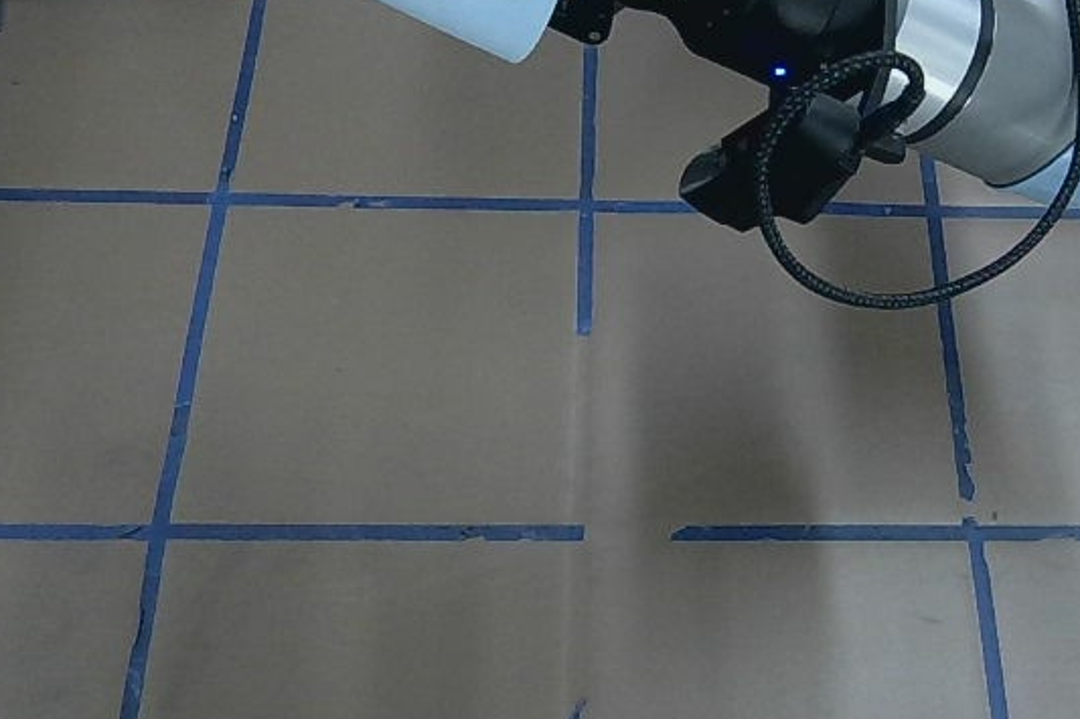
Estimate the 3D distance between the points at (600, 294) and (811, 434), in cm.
17.0
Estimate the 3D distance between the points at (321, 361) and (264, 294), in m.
0.065
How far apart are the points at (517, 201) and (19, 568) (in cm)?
38.4
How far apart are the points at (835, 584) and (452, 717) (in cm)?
23.6
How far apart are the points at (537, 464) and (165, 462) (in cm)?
22.8
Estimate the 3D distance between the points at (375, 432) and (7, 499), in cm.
21.9
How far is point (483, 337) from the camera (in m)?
0.912
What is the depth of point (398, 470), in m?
0.867
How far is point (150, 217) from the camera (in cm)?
94.7
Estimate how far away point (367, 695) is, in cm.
79.8
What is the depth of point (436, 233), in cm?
95.2
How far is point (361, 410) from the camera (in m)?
0.891
